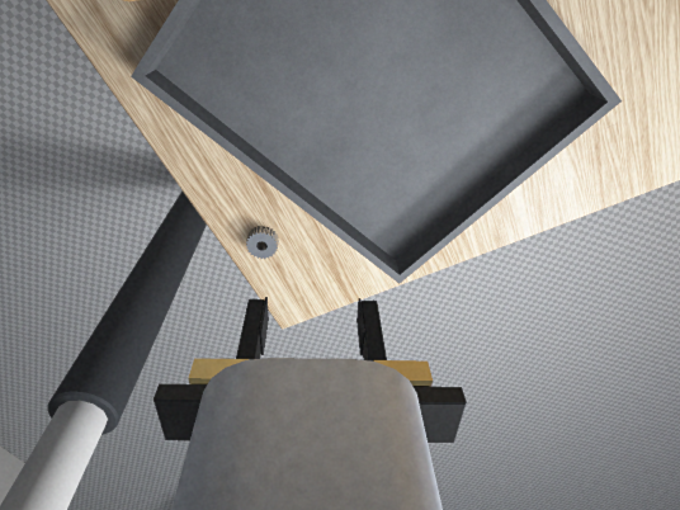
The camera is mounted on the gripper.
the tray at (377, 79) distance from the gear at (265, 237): 18 cm
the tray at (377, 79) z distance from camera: 36 cm
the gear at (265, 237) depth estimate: 43 cm
